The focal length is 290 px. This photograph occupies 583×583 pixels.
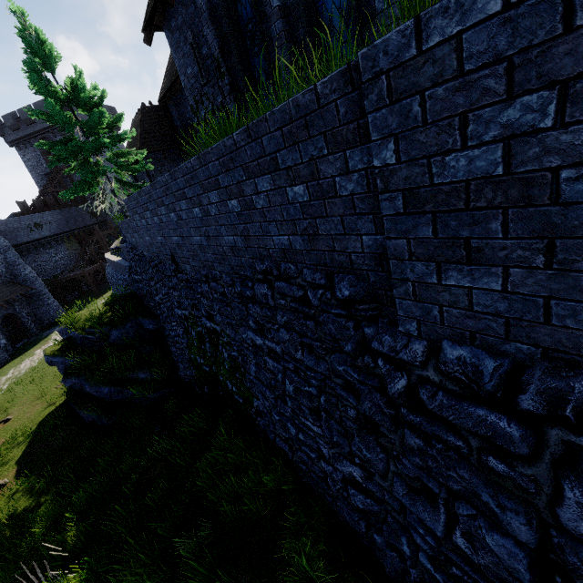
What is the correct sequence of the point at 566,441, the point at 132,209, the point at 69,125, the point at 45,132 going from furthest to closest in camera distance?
the point at 45,132
the point at 69,125
the point at 132,209
the point at 566,441

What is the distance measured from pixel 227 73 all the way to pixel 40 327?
30524mm

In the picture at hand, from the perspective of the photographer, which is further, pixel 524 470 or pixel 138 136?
pixel 138 136

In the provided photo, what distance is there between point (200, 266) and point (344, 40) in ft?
20.0

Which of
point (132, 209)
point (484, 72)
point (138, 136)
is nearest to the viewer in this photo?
point (484, 72)

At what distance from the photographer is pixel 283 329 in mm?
4441

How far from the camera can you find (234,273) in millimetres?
5457

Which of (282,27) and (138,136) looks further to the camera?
(138,136)

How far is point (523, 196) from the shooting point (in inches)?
64.5

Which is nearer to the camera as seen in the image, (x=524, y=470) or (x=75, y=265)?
(x=524, y=470)

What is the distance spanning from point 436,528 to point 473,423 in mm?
1571

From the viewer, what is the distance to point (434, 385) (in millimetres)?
2572

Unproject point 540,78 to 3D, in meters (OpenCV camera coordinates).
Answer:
(1.19, -1.02, 1.39)

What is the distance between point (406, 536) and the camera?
348 centimetres

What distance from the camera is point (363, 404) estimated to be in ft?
11.2

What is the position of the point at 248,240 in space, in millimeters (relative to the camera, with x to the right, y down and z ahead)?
(-667, -779, 4492)

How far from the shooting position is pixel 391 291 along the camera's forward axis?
2799 millimetres

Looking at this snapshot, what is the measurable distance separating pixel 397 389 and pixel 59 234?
44053mm

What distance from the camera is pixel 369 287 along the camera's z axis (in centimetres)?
297

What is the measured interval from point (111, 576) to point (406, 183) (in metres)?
8.65

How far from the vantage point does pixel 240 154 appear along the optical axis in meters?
3.66

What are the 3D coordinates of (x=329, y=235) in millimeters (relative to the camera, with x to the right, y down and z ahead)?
(401, -595, 3096)

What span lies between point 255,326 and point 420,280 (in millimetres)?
3428
